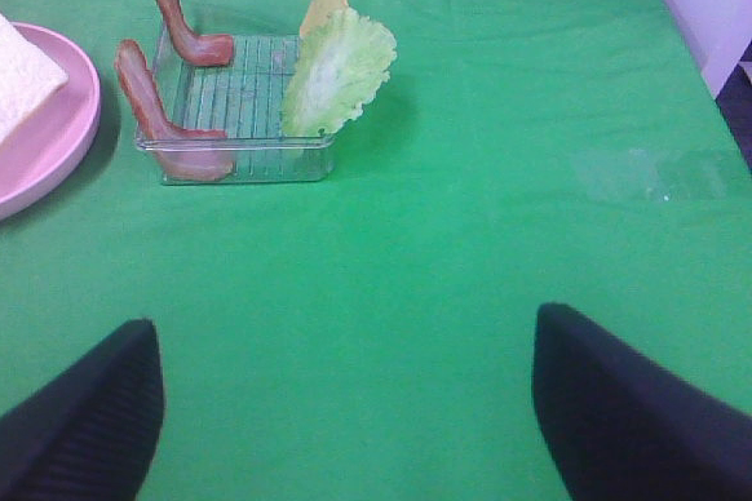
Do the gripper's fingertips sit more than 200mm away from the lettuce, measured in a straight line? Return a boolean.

true

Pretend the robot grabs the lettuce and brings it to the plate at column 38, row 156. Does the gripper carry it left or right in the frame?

left

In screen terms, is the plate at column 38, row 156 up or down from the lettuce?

down

